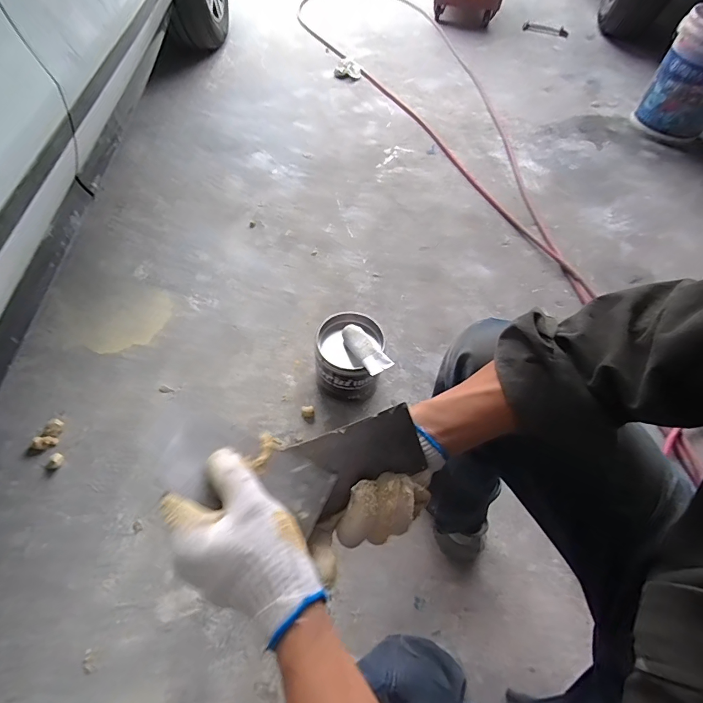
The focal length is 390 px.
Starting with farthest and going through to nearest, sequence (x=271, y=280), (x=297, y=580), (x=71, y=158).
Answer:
(x=271, y=280), (x=71, y=158), (x=297, y=580)

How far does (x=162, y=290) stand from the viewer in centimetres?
104.3

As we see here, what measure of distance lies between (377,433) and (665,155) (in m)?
1.803

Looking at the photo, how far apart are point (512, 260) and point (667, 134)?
100.5 centimetres

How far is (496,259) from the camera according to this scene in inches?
46.11

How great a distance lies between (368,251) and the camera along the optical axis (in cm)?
116.1

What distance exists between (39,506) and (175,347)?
0.414 m

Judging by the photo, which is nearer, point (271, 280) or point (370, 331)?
point (370, 331)

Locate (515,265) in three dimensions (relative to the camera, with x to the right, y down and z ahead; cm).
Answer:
(49.2, -25.6, 116.1)

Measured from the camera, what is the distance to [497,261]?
1.168 meters

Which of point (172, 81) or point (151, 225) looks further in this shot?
point (172, 81)

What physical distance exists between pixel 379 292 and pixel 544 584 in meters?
0.752

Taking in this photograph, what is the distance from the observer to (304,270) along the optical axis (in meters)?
1.107

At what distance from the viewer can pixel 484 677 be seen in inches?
26.02

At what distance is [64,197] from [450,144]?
4.199ft

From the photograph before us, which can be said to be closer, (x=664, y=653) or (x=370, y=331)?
(x=664, y=653)

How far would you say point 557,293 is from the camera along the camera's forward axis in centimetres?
111.0

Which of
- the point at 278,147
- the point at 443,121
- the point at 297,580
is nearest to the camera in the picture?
the point at 297,580

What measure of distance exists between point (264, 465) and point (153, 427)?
66.6 cm

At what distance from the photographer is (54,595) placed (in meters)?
0.703

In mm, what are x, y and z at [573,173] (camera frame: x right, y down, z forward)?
(806, -646, 1407)

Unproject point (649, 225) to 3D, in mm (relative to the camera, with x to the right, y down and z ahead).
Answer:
(959, -405, 1250)

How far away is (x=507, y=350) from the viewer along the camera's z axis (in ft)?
1.223
